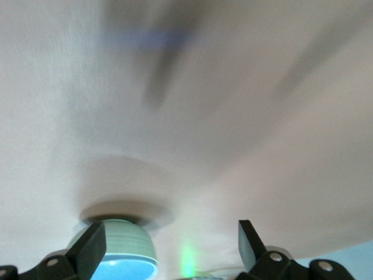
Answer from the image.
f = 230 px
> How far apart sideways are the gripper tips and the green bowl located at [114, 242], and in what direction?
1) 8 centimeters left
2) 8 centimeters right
1
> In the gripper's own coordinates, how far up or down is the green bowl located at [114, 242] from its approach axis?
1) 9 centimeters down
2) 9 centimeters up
1
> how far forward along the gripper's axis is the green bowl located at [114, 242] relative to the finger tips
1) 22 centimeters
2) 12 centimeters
2
